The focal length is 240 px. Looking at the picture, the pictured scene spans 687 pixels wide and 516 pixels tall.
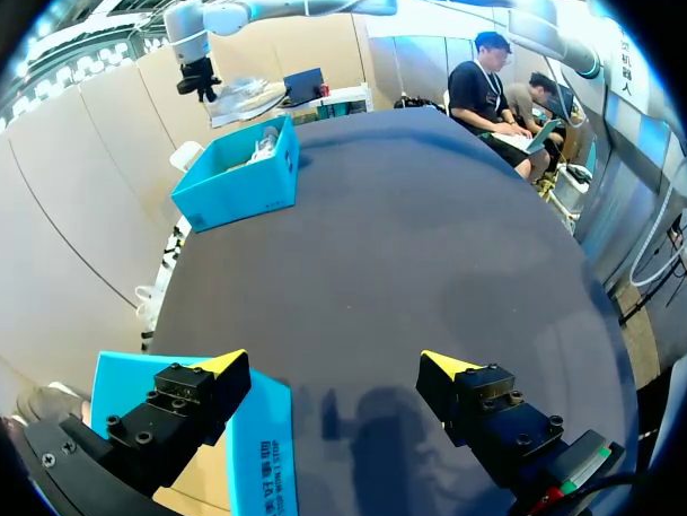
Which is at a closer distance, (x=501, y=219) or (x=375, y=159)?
(x=501, y=219)

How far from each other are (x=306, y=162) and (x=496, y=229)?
57.5cm

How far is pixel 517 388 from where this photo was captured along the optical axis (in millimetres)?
229

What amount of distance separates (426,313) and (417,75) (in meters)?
2.21

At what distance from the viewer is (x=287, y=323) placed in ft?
1.19

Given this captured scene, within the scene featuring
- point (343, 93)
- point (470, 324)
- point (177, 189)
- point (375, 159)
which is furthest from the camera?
point (343, 93)

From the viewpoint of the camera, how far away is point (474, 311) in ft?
1.05

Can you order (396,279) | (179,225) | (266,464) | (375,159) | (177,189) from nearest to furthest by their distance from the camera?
1. (266,464)
2. (396,279)
3. (177,189)
4. (375,159)
5. (179,225)

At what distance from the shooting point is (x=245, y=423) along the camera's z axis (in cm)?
16.6

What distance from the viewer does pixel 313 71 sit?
55.41 inches

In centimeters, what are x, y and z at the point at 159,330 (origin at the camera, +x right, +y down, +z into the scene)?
(-39.8, 15.4, 38.6)

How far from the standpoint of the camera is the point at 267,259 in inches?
18.16

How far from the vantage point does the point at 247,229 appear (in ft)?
1.75

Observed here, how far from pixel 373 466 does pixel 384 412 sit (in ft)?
0.26

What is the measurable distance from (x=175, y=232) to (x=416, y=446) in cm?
248.3

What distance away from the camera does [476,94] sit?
40.66 inches

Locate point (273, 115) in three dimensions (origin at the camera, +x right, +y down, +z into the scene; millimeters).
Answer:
(-557, -1162, 1634)

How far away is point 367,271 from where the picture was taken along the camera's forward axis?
0.40 m

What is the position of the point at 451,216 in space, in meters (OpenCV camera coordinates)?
(0.225, -0.087, 0.455)

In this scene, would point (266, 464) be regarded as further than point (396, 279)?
No

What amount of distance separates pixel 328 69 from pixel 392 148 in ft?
6.21

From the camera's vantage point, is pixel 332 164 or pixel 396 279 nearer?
pixel 396 279

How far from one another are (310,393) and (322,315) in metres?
0.12
